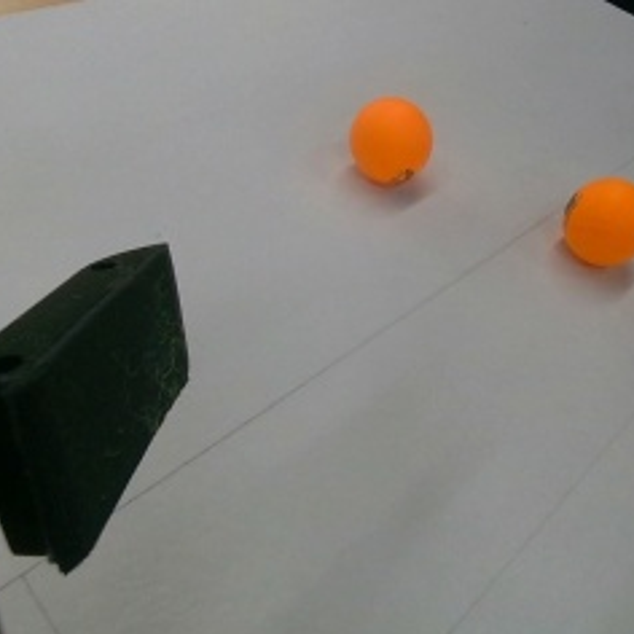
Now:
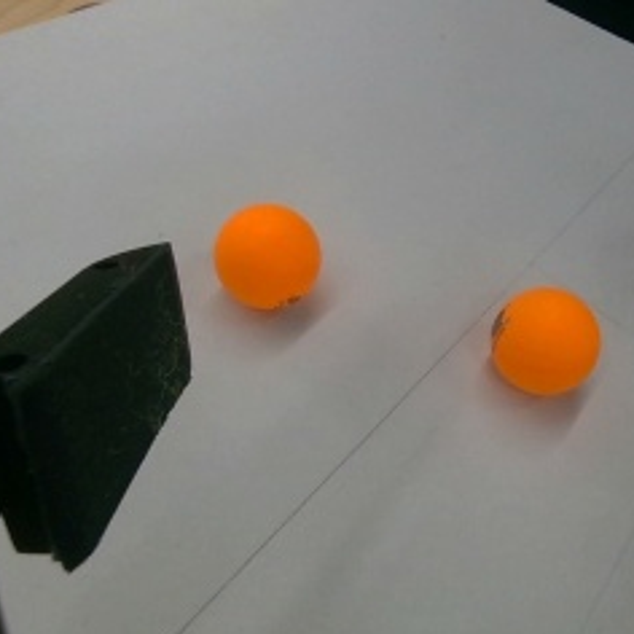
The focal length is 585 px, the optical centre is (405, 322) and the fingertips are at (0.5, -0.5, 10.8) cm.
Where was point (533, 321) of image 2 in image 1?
[601, 195]
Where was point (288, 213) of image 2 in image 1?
[411, 105]
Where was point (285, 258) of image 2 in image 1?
[406, 137]
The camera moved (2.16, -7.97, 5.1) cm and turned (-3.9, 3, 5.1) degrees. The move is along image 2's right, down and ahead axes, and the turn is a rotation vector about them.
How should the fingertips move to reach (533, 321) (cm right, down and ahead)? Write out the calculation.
Match in image 1: (601, 195)
Lens distortion: small
Corrected for the turn = (601, 195) rotated by (3.9, -3, -5.1) degrees = (557, 139)
Disparity in y = 139 - 321 = -182 px
Pixels from centre = 139 - 322 = -183 px
Depth = (focal length * move down - pixels from centre * move ahead) / disparity = (585 * (-7.97) - (-183) * 5.1) / (-182) = (-4662.45 - (-933.3)) / (-182) = -3729.15 / (-182) = 20.5 cm
Right of the camera = (x - centre x) * depth / focal length = (533 - 405) * 20.5 / 585 = 4.5 cm
Down from the camera = (y - centre y) * depth / focal length = (321 - 322) * 20.5 / 585 = 0.0 cm
From the fingertips = (right, down, depth) - fingertips = (4.5, 0.0, 20.5) - (0.5, -0.5, 10.8) = (4.0, 0.5, 9.7) cm
Is that point where the fingertips would close? no
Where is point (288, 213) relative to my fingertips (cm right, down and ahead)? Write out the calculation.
Match in image 1: (411, 105)
Lens distortion: small
Corrected for the turn = (411, 105) rotated by (3.9, -3, -5.1) degrees = (358, 60)
Disparity in y = 60 - 213 = -153 px
Pixels from centre = 60 - 322 = -262 px
Depth = (focal length * move down - pixels from centre * move ahead) / disparity = (585 * (-7.97) - (-262) * 5.1) / (-153) = (-4662.45 - (-1336.2)) / (-153) = -3326.25 / (-153) = 21.7 cm
Right of the camera = (x - centre x) * depth / focal length = (288 - 405) * 21.7 / 585 = -4.3 cm
Down from the camera = (y - centre y) * depth / focal length = (213 - 322) * 21.7 / 585 = -4.0 cm
From the fingertips = (right, down, depth) - fingertips = (-4.3, -4.0, 21.7) - (0.5, -0.5, 10.8) = (-4.8, -3.5, 10.9) cm
Is that point where the fingertips would close? no
